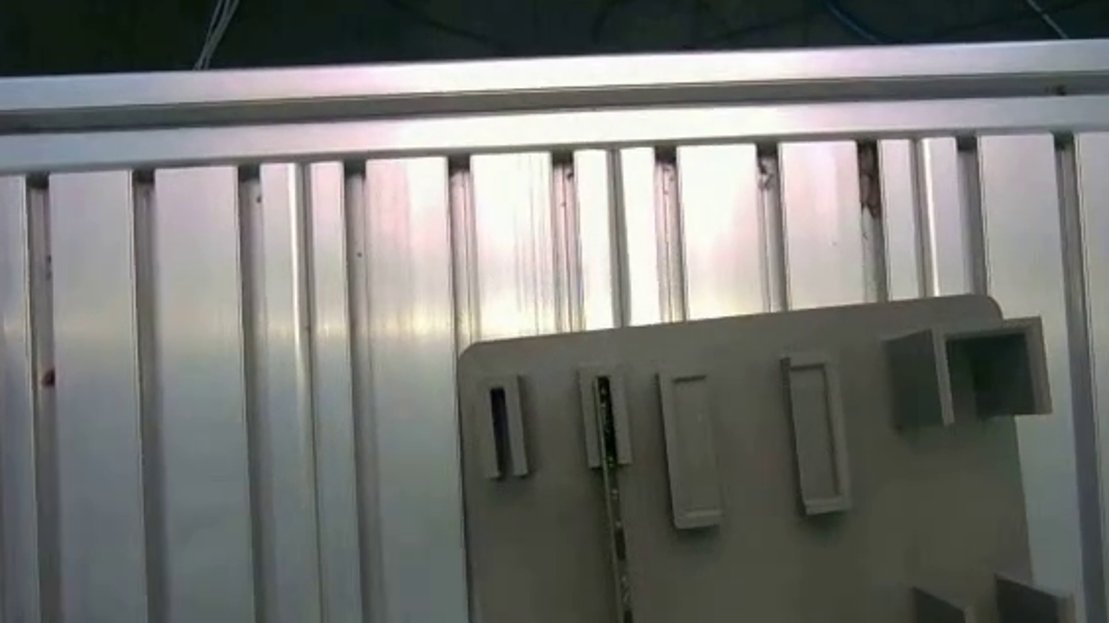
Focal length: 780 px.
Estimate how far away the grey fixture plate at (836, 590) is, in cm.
29.4
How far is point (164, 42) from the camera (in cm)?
112.4
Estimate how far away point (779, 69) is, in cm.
30.2
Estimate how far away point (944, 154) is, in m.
0.305
